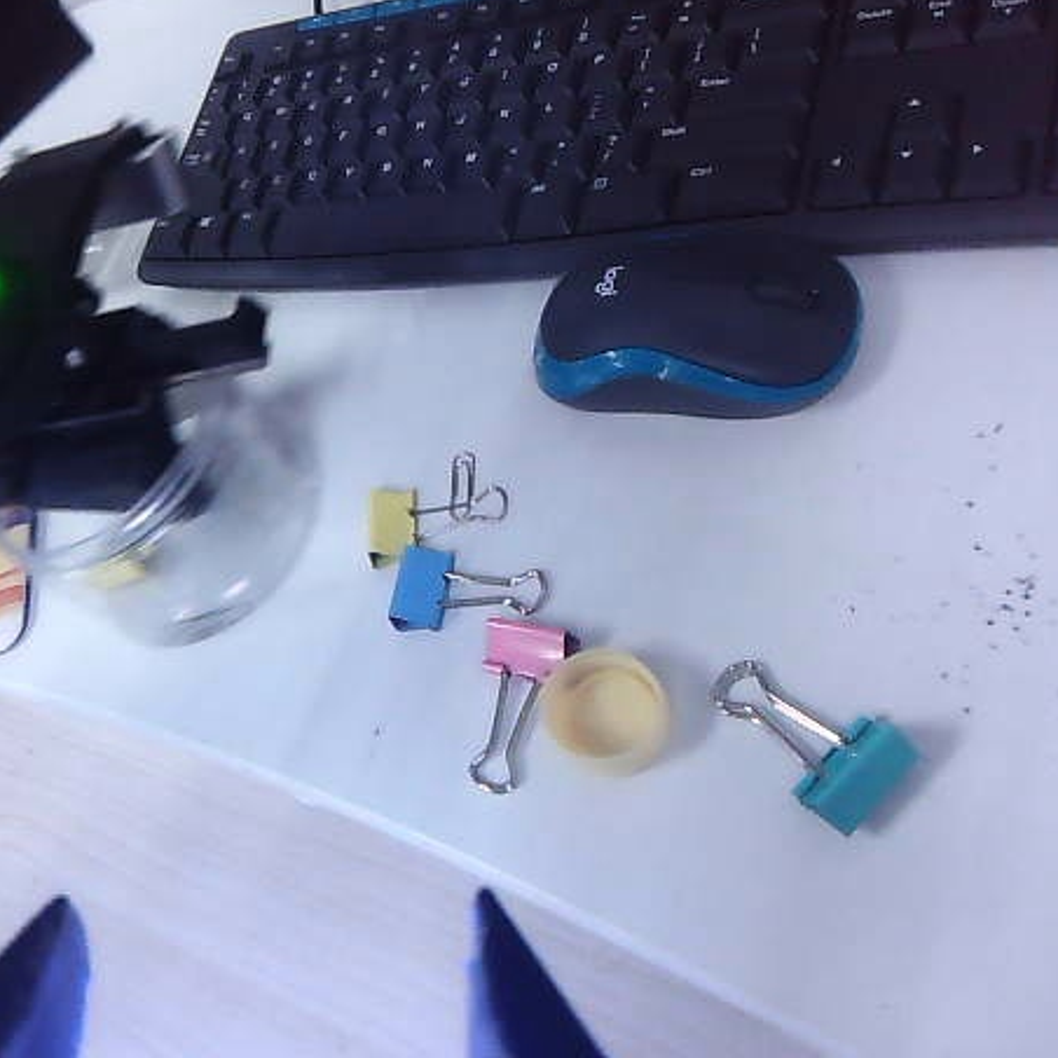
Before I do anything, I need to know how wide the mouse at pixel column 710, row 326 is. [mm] 54 mm.
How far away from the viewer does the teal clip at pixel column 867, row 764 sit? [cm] 24.5 cm.
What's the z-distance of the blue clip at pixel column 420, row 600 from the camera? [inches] 13.1 in.
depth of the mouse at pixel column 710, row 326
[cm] 30.7 cm.
